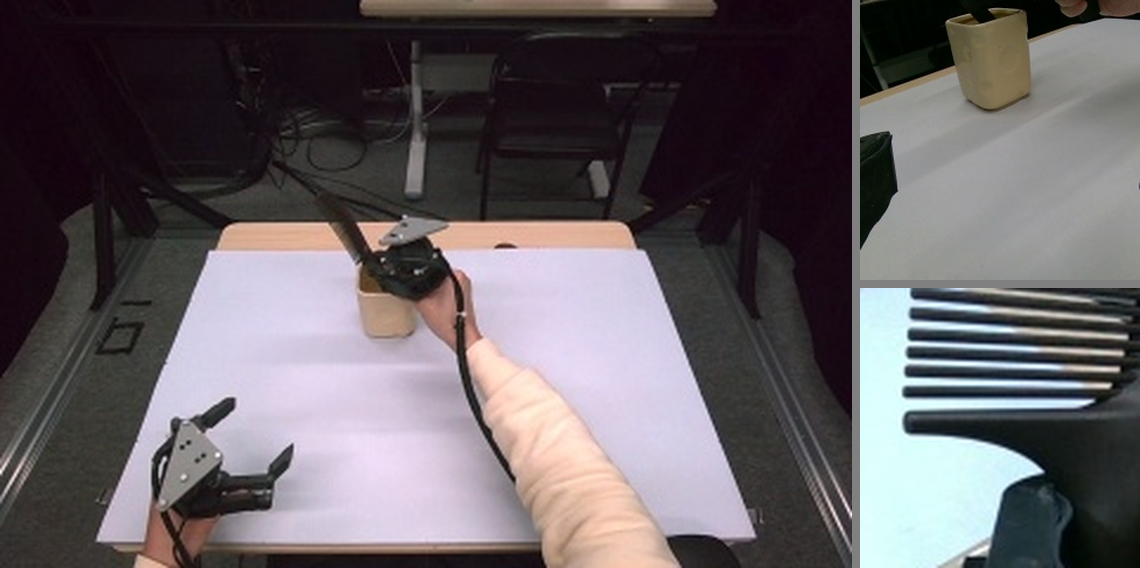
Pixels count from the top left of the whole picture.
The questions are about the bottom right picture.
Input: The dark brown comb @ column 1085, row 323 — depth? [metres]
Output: 0.090 metres
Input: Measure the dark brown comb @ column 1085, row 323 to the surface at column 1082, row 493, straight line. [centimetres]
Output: 2.5 centimetres
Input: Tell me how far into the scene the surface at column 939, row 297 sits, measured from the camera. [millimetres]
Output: 90 millimetres
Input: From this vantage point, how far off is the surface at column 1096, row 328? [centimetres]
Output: 9.0 centimetres
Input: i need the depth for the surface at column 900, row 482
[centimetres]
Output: 29.2 centimetres
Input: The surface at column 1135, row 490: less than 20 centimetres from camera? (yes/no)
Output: yes
